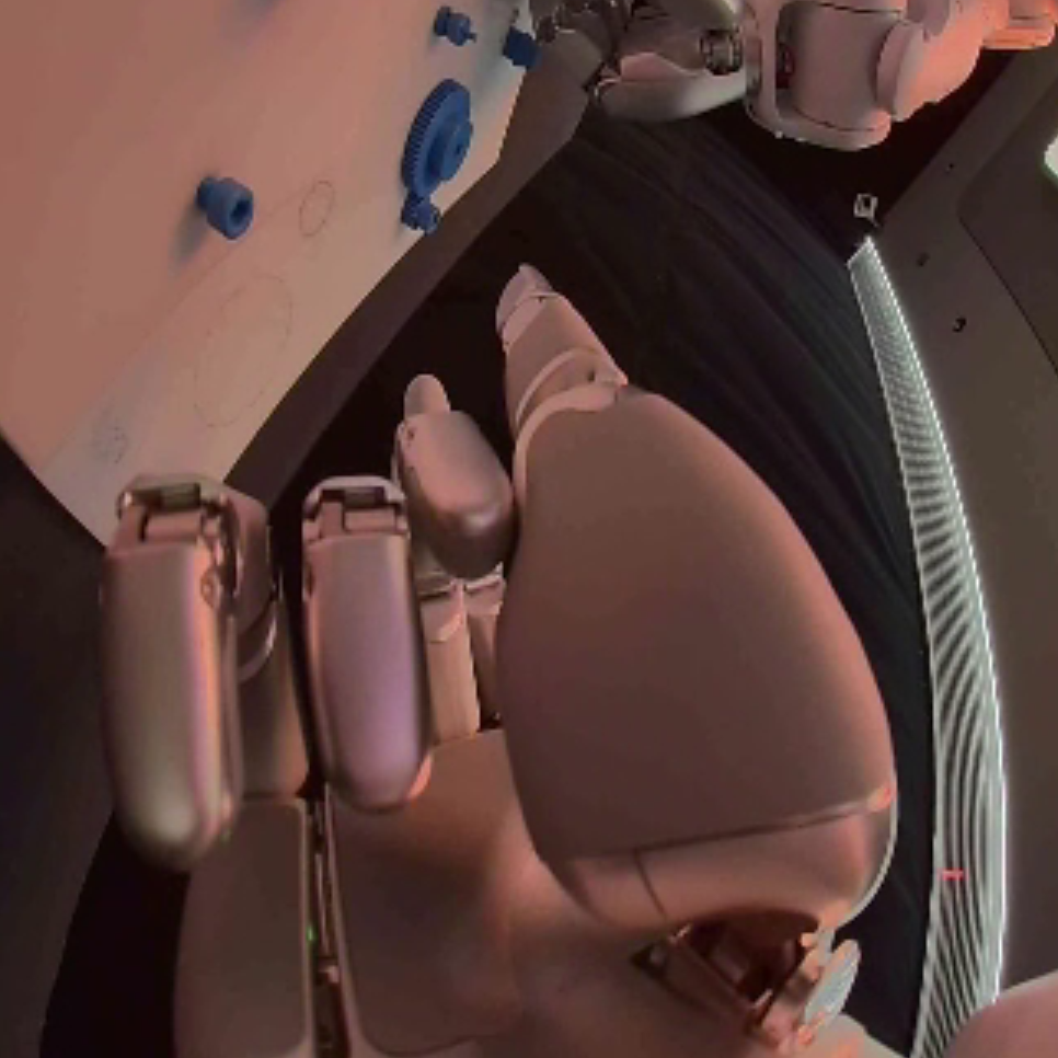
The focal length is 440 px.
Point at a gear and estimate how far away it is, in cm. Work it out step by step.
Pixel: (445, 133)
Edge pixels: (403, 222), (462, 86)
Size in the image = √((462 − 403)² + (222 − 86)²) = 148 px
Actual size ≈ 7.9 cm
Distance from the camera = focal length × actual size ÷ size in the image = 440 × 7.9 ÷ 148 = 23.5 cm
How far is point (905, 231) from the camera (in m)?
2.166
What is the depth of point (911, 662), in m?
1.131
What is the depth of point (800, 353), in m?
1.460
